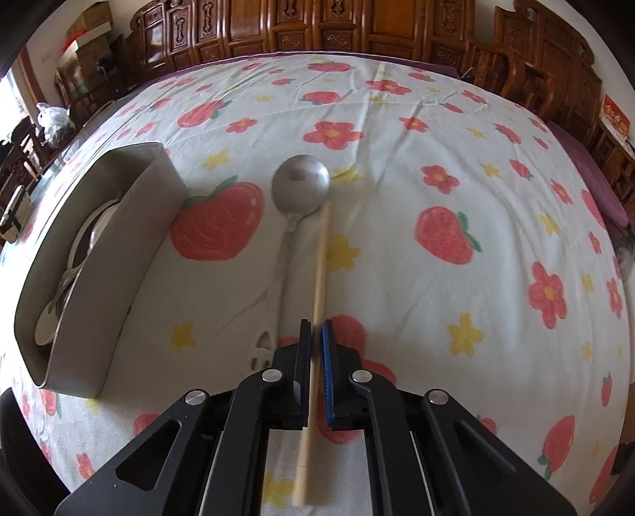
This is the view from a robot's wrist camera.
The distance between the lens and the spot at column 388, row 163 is 191 mm.
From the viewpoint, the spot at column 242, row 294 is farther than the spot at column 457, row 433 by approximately 91 mm.
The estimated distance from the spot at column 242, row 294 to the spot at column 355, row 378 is 90 mm.
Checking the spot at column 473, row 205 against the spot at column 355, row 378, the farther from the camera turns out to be the spot at column 473, row 205.
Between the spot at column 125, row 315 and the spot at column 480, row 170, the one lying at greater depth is the spot at column 480, row 170.
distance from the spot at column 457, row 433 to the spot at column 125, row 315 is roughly 200 mm
